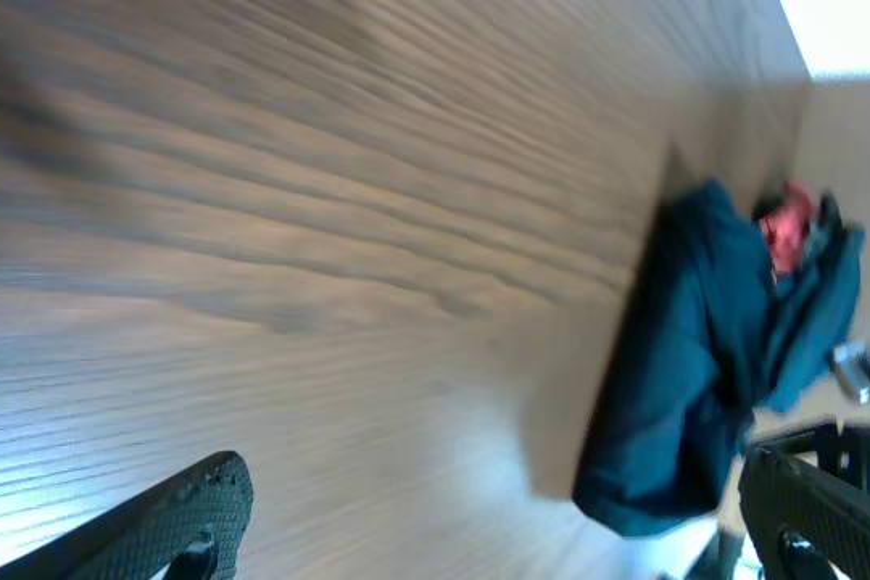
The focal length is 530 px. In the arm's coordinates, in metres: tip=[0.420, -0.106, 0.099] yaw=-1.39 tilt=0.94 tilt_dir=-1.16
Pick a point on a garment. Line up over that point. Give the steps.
Garment: pixel (730, 332)
Going straight down, the gripper lands at: (207, 342)
Gap right in the image ≈ 0.359 m
Gap up in the image ≈ -0.084 m
Image right, in the arm's axes = (cos(yaw), sin(yaw)) = (cos(-1.39), sin(-1.39)) = (0.180, -0.984)
Image up, in the arm's axes = (-sin(yaw), cos(yaw)) = (0.984, 0.180)
Move = gap right × image right + gap up × image up = 0.359 × (0.180, -0.984) + (-0.084) × (0.984, 0.180) = (-0.018, -0.368) m
New position = tip + move = (0.420, -0.106) + (-0.018, -0.368) = (0.402, -0.474) m
Length of the move = √((-0.018)² + (-0.368)²) = 0.368 m
Lined up before moving (within 0.02 m)? 0.368 ≥ 0.02, so no
